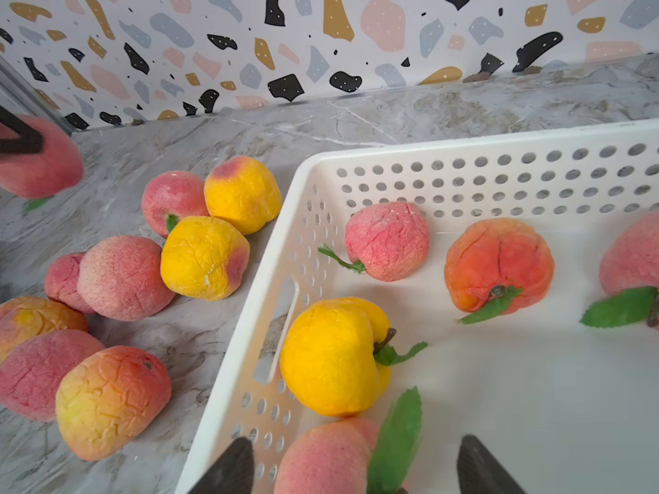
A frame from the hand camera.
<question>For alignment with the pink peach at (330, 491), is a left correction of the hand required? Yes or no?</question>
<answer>Yes</answer>
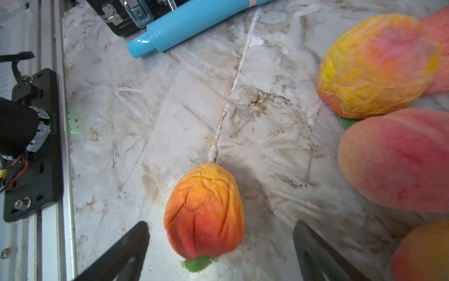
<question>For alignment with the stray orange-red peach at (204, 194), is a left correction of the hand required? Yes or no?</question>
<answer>Yes</answer>
